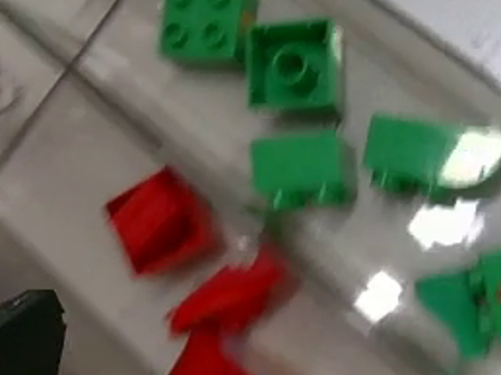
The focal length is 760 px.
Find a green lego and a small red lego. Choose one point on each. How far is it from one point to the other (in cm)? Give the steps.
Green lego: at (208, 8), depth ≈ 28.6 cm
Small red lego: at (160, 220), depth ≈ 27.1 cm
Offset across the image ≈ 8.1 cm
Depth offset = 28.6 - 27.1 = 1.5 cm
Straight-line distance = √(offset across the image² + depth offset²) = √(8.1² + 1.5²) = 8.2 cm
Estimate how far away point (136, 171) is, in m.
0.310
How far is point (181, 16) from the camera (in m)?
0.289
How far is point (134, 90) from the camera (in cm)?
31.4
